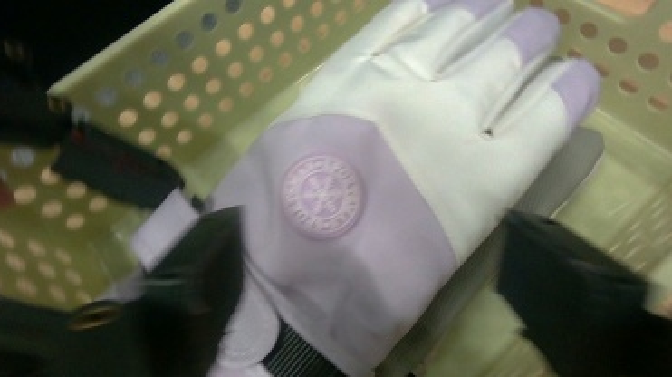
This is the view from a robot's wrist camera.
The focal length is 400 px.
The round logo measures 27 mm across.
